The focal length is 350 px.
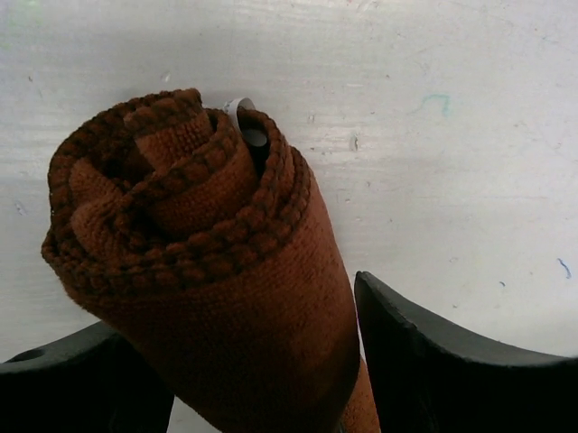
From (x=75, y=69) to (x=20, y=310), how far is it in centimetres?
9.6

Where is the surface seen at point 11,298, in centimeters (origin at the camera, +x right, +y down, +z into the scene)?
(-10.8, 3.0, 13.3)

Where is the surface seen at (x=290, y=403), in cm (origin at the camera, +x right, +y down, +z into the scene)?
(-0.1, 5.2, 9.8)

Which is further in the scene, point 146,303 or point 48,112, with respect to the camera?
point 48,112

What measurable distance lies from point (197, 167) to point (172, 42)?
58mm

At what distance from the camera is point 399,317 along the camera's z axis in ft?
0.308

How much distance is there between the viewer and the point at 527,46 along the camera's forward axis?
13.9cm

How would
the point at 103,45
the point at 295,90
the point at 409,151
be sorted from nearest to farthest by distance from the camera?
the point at 103,45, the point at 295,90, the point at 409,151

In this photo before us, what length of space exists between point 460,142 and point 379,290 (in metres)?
0.079

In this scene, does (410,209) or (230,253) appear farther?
(410,209)

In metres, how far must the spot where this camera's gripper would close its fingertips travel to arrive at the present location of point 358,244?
0.042

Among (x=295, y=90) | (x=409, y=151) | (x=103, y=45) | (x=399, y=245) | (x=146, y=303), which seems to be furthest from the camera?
(x=399, y=245)

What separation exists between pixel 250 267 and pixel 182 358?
2.8 centimetres

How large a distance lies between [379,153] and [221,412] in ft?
0.356

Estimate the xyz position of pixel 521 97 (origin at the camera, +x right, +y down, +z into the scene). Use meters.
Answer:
(0.097, -0.052, 0.149)

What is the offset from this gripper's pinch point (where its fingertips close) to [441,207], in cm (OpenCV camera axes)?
(7.7, -3.0, 1.8)

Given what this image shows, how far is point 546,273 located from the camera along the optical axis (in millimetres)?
212

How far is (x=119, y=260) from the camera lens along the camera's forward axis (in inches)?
2.84

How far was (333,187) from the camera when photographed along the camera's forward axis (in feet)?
0.480

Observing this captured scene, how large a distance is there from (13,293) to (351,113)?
14.5 centimetres

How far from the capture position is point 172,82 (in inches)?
4.45

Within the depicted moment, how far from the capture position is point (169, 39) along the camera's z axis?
10.7cm

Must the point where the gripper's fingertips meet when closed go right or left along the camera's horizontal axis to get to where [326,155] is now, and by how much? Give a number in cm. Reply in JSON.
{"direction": "right", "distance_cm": 2.1}

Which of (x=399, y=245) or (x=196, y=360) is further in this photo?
(x=399, y=245)

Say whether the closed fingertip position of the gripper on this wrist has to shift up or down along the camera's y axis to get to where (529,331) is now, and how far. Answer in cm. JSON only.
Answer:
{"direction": "down", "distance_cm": 5.2}

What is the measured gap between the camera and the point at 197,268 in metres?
0.073

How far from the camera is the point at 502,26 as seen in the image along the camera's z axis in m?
0.132
